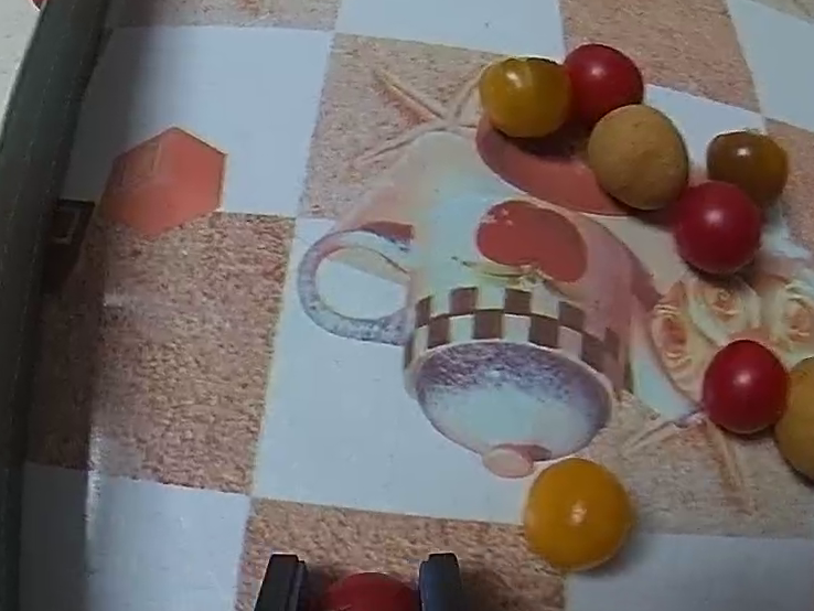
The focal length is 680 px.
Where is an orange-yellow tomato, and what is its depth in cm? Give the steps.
Position in the image: (580, 510)
Endpoints: (543, 559), (608, 471)
Span in pixels = sqrt((608 - 543)**2 + (559 - 471)**2) = 109 px
True span ~ 2.0 cm
Distance from the camera = focal length * true span / span in pixels = 680 * 2.0 / 109 = 12.5 cm
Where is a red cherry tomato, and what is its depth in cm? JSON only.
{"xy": [606, 81], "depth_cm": 14.8}
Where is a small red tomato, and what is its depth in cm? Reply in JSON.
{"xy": [746, 379], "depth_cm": 12.8}
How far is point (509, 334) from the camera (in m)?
0.145
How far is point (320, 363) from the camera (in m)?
0.142
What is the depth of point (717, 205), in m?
0.136
